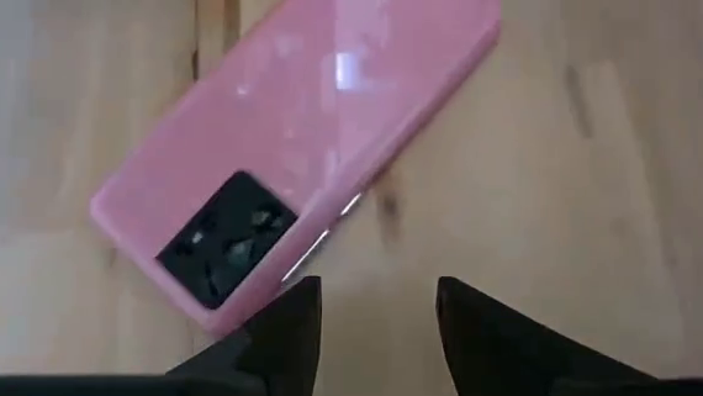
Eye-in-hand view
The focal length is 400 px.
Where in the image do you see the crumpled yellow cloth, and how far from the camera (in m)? Not found
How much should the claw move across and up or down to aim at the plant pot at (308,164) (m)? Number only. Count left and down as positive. Not in this picture
